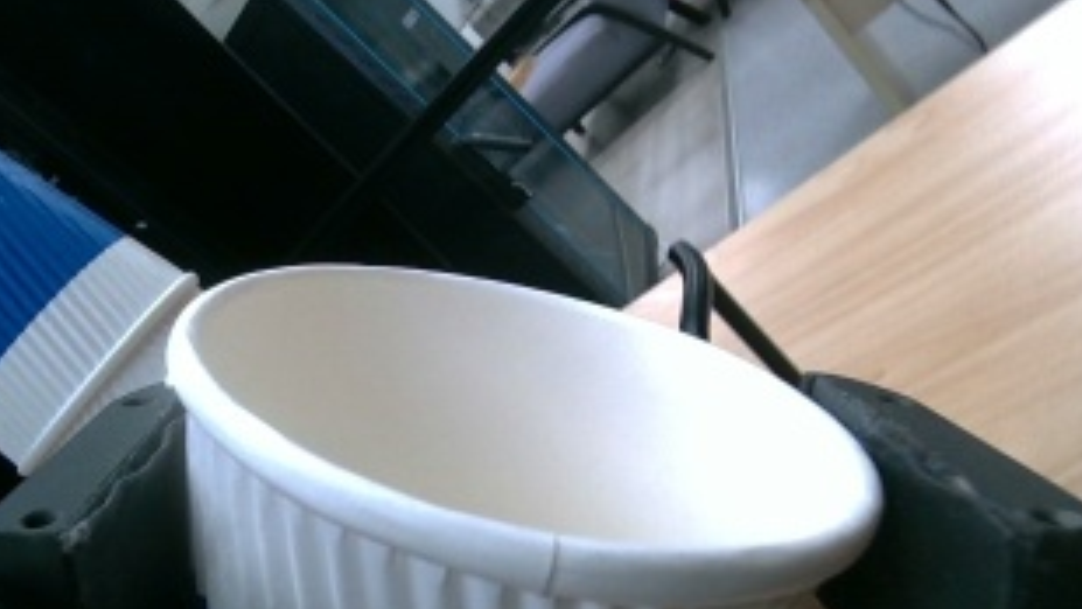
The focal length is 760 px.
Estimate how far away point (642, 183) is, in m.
2.714
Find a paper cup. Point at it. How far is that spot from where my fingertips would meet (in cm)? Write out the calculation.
Where the fingertips would meet: at (499, 421), depth ≈ 11.2 cm
Paper cup: at (397, 453), depth ≈ 10.8 cm
Ahead = object depth - fingertip depth = 10.8 - 11.2 = -0.4 cm
Right of the fingertips ≈ -1.5 cm
Down from the fingertips ≈ 0.4 cm
Distance = sqrt(ahead^2 + right^2 + down^2) = sqrt((-0.4)^2 + (-1.5)^2 + 0.4^2) = 1.6 cm
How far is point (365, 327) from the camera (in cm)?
10.0
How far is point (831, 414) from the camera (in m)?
0.087
